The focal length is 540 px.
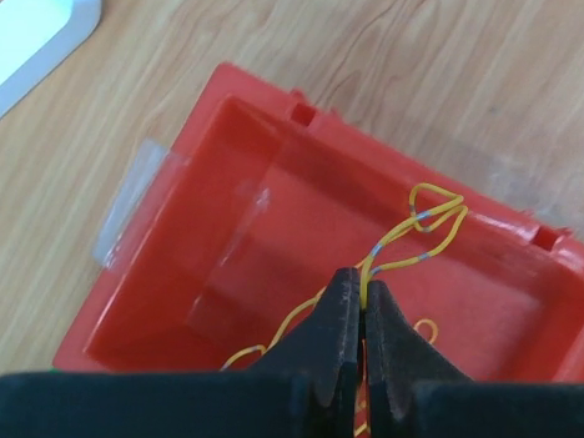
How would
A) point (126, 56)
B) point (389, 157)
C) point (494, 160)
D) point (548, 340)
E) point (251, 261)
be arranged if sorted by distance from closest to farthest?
point (389, 157) < point (548, 340) < point (494, 160) < point (251, 261) < point (126, 56)

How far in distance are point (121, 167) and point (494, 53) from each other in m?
0.19

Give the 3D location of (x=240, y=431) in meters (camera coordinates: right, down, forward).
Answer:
(-0.003, 0.013, 0.033)

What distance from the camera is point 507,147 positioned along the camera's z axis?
239 millimetres

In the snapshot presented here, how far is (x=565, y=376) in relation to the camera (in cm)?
18.8

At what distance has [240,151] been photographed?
21.8cm

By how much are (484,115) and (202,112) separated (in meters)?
0.13

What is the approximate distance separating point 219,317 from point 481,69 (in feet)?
0.56

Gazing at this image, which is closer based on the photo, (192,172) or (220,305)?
(192,172)

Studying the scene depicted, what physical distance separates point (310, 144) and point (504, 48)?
0.377 ft

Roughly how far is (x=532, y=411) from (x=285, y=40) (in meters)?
0.25

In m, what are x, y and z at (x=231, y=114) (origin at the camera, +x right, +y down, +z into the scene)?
(-0.020, -0.036, 0.192)

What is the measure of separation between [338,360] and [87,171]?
228 mm

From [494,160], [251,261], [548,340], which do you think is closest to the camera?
[548,340]

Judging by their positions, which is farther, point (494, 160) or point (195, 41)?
point (195, 41)

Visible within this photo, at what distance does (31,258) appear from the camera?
28.7cm

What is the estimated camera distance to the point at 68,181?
28.5 centimetres

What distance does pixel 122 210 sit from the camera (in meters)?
0.20

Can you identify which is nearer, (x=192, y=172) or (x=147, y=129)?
(x=192, y=172)

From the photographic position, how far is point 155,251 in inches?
7.77

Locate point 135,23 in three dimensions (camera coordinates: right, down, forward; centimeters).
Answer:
(-7.7, -9.8, 28.1)

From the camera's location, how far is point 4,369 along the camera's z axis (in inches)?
11.31

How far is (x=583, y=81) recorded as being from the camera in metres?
0.23
